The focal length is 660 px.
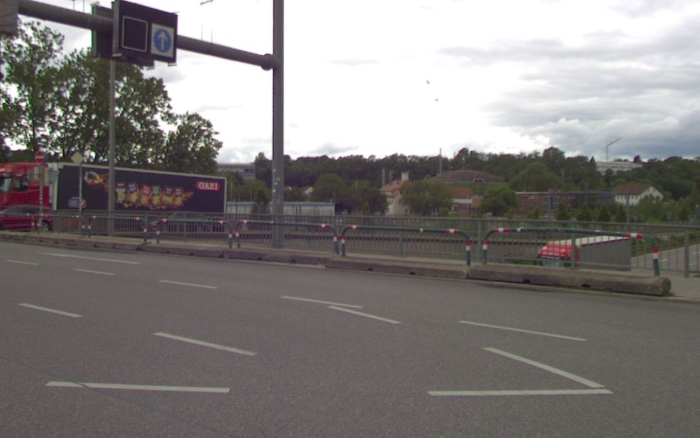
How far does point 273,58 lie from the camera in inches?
786

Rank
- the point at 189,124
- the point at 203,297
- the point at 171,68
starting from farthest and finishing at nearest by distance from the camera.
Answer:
the point at 189,124 > the point at 171,68 > the point at 203,297

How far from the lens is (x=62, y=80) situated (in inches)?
1686

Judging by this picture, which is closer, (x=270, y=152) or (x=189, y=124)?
(x=270, y=152)

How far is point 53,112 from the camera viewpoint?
142ft

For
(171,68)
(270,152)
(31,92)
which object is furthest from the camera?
(31,92)

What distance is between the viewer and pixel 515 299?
38.2 ft

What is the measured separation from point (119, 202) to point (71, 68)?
13966 millimetres

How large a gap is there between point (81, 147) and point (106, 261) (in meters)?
34.2

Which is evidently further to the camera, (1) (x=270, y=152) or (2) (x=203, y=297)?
(1) (x=270, y=152)

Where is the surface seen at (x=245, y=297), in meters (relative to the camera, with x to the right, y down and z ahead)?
(-1.75, 1.28, 11.06)

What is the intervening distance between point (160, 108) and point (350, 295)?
43.2 m

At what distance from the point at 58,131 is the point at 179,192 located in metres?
9.27

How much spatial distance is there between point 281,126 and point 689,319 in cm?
1290

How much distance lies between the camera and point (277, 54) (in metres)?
19.9

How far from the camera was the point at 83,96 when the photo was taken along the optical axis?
4408 cm

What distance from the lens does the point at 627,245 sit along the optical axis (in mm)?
11905

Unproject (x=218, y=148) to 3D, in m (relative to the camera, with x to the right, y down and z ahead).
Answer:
(-10.99, -5.73, 54.13)

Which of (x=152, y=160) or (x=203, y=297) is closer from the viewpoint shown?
(x=203, y=297)

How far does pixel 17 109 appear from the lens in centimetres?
4196

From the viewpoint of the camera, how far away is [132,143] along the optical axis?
164 feet

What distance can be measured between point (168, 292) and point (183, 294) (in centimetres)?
32

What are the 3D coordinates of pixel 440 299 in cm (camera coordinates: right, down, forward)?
(145, 129, 1135)
